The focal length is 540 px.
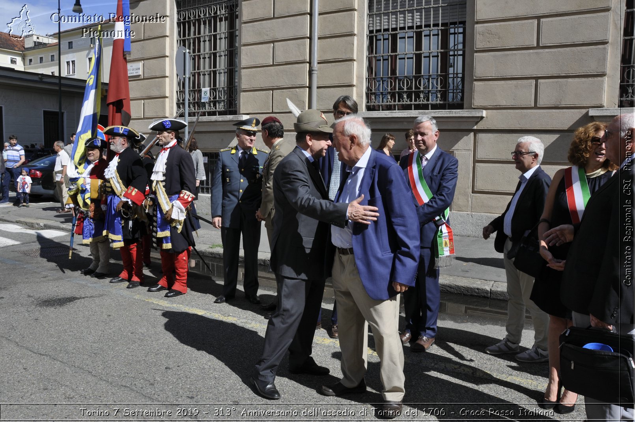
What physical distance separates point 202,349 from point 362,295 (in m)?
1.75

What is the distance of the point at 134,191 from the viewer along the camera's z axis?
646cm

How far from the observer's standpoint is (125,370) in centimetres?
399

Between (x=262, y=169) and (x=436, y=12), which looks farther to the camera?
(x=436, y=12)

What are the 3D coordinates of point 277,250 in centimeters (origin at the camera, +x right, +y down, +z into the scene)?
(-29, 28, 390)

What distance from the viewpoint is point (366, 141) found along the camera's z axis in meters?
3.42

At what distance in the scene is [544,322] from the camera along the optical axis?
4164 mm

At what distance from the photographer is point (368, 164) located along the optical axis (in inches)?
135

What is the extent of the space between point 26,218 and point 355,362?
434 inches

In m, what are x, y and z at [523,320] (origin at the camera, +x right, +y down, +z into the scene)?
(1.72, 0.91, 4.48)

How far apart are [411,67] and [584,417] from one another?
8.08 meters

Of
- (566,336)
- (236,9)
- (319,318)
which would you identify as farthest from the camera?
(236,9)

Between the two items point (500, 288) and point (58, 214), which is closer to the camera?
point (500, 288)

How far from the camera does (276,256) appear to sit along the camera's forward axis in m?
3.90

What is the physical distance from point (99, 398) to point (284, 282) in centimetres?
143

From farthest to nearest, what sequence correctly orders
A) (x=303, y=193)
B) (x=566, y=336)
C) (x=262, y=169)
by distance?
(x=262, y=169)
(x=303, y=193)
(x=566, y=336)

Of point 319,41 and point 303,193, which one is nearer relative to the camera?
point 303,193

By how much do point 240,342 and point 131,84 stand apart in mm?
11378

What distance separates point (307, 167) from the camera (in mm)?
3805

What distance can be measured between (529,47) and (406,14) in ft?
8.56

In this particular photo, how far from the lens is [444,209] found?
462 centimetres

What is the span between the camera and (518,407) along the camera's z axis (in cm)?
354

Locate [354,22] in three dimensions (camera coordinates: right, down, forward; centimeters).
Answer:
(73, -372, 1059)
